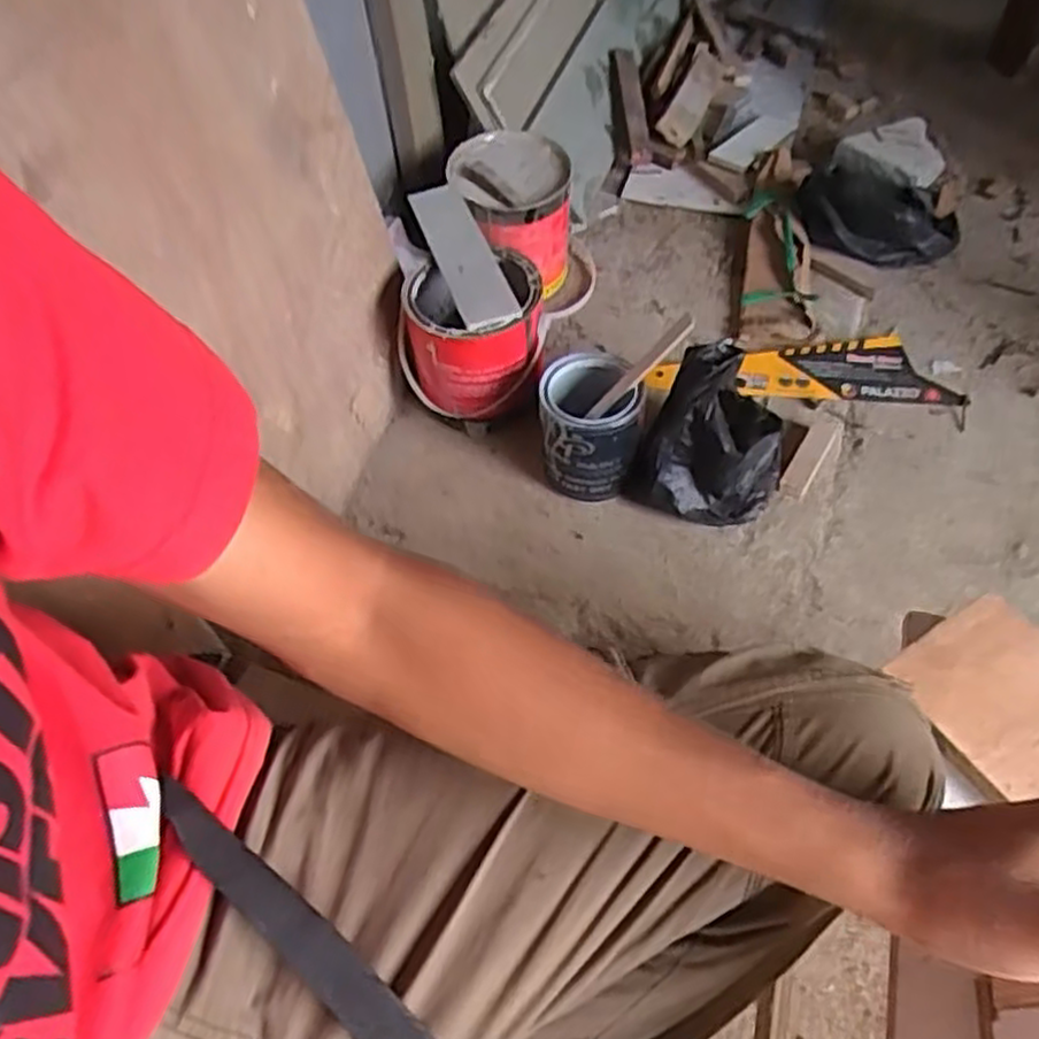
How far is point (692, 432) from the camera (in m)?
0.813
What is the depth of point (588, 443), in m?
0.842
